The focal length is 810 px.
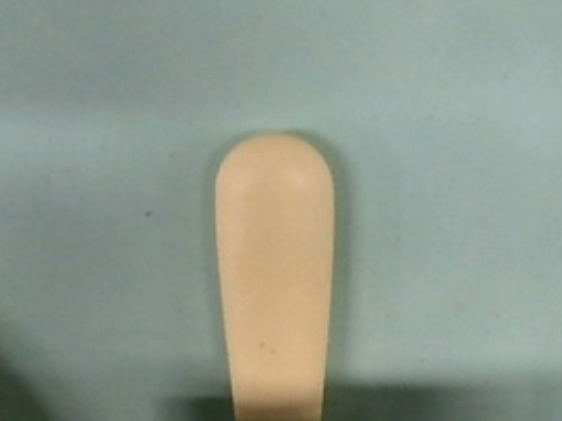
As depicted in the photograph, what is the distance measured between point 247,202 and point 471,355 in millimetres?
55

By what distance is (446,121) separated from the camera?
14.5 cm

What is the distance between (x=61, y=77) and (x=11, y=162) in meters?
0.020

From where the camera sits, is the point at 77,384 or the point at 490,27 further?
the point at 77,384

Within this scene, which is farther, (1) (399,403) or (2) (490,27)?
(1) (399,403)

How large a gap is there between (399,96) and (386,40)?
0.034ft

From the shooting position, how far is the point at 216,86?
15.0 cm

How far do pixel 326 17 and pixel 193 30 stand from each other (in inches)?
0.97

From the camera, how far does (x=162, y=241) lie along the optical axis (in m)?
0.159

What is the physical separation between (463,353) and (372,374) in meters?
0.019

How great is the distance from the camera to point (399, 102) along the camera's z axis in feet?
0.478

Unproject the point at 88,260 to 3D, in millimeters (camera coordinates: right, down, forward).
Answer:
(-38, 10, 163)

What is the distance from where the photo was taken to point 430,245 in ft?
0.498

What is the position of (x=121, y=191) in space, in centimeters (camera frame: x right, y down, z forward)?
(-3.1, -0.4, 15.8)

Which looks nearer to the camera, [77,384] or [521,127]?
[521,127]

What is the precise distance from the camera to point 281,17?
0.475ft

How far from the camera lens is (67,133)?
0.513ft

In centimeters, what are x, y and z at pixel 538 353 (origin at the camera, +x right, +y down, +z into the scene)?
(5.0, 2.8, 15.4)

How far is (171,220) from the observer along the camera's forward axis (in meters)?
0.158

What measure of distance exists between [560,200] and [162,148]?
7.5cm

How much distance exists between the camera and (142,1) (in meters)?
0.148
